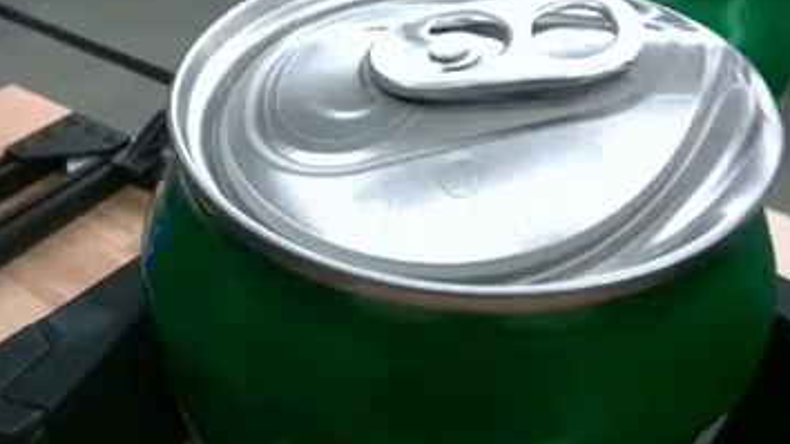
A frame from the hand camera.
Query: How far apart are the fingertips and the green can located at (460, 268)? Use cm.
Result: around 5.4 centimeters
